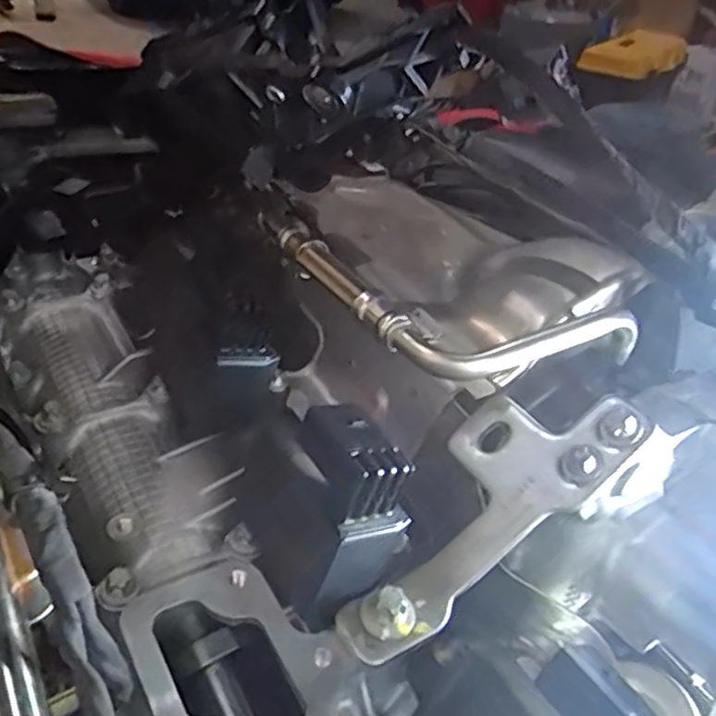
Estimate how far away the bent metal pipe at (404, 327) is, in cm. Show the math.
Endpoints: (279, 246), (637, 341)
Physical size ≈ 15.7 cm
Size in pixels = sqrt((637 - 279)^2 + (341 - 246)^2) = 370 px
Focal length ≈ 700 px
Depth = focal length * physical size / size in pixels = 700 * 15.7 / 370 = 29.7 cm
